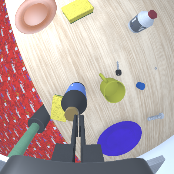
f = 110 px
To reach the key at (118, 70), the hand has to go right.
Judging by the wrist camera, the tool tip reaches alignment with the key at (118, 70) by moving up.
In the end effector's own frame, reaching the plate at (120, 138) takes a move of 8.1 inches to the right, 10.7 inches down and 10.7 inches forward.
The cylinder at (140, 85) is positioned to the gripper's right.
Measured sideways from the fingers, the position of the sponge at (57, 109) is 3.4 inches to the left.
